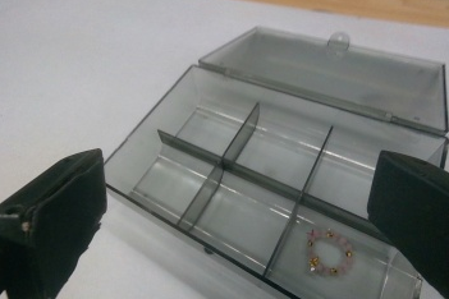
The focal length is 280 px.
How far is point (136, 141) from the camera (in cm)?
20.5
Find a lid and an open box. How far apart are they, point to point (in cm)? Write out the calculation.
Lid: pixel (335, 78), depth ≈ 25.9 cm
Open box: pixel (244, 151), depth ≈ 22.7 cm
Gap across the image ≈ 11.2 cm
Depth gap = 25.9 - 22.7 = 3.2 cm
Straight-line distance = √(gap across the image² + depth gap²) = √(11.2² + 3.2²) = 11.6 cm
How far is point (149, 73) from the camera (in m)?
0.31
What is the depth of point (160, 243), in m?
0.20
